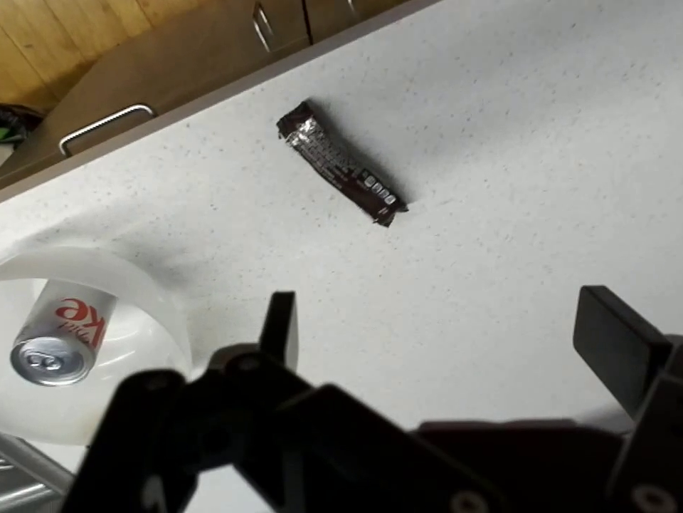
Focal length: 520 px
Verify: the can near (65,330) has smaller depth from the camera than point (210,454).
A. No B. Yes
A
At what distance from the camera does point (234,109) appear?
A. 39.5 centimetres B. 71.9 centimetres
A
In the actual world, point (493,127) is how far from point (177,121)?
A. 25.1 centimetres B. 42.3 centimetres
A
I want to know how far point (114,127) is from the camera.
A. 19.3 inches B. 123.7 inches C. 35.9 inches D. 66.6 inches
A
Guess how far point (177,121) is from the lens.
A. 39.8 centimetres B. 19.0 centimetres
A
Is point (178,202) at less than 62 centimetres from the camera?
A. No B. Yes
B
